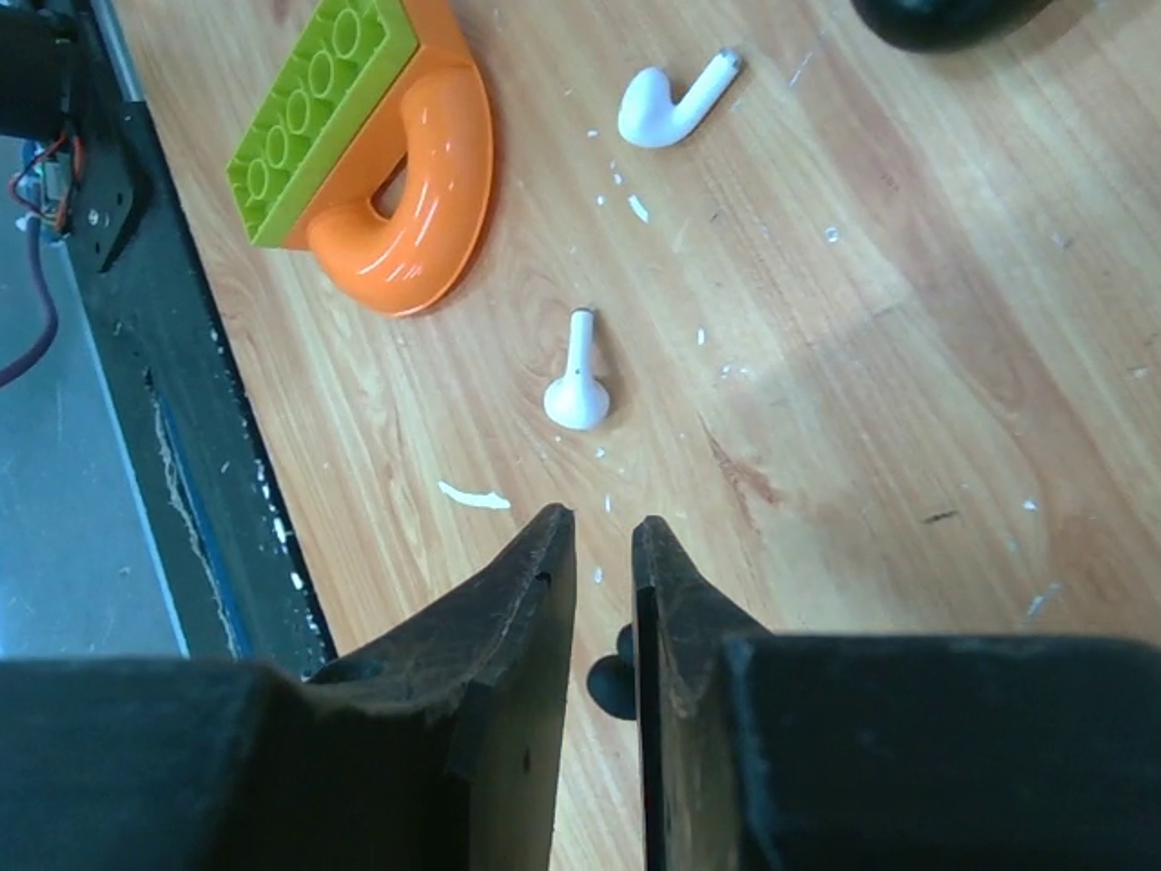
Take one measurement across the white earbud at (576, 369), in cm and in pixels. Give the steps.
Physical span ≈ 3.2 cm
Edge pixels: (576, 311), (576, 429)
Apparent span = 429 - 311 = 118 px
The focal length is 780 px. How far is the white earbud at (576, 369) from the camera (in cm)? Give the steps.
Distance = focal length · physical span / apparent span = 780 · 3.2 / 118 = 21.2 cm
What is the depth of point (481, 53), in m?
0.232
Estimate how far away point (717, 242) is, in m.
0.188
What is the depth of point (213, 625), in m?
0.371
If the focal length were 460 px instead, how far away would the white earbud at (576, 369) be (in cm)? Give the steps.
Distance = focal length · physical span / apparent span = 460 · 3.2 / 118 = 12.5 cm
